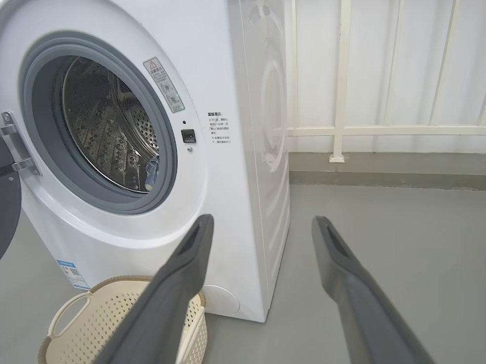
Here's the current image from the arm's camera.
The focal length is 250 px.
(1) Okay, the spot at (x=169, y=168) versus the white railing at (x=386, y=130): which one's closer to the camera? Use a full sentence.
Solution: Of the spot at (x=169, y=168) and the white railing at (x=386, y=130), the camera is closer to the spot at (x=169, y=168).
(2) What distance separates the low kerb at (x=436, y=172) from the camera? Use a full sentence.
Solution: The distance between the lens and the low kerb at (x=436, y=172) is 925 mm.
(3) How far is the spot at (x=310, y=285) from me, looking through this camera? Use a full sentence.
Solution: The z-distance from the camera to the spot at (x=310, y=285) is 618 mm.
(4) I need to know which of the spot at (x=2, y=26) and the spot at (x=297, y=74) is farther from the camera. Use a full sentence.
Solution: When the spot at (x=2, y=26) and the spot at (x=297, y=74) are compared by camera distance, the farther is the spot at (x=297, y=74).
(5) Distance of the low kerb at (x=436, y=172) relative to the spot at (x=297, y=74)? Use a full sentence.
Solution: Measured in 3D, the distance from the spot at (x=297, y=74) to the low kerb at (x=436, y=172) is 672 mm.
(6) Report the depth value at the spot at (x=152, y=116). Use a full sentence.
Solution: From the viewpoint of this photo, the spot at (x=152, y=116) is 384 mm away.
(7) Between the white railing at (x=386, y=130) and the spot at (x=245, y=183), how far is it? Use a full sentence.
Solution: Going straight from the spot at (x=245, y=183) to the white railing at (x=386, y=130) covers 857 mm.
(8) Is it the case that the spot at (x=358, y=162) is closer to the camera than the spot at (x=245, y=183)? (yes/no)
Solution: no
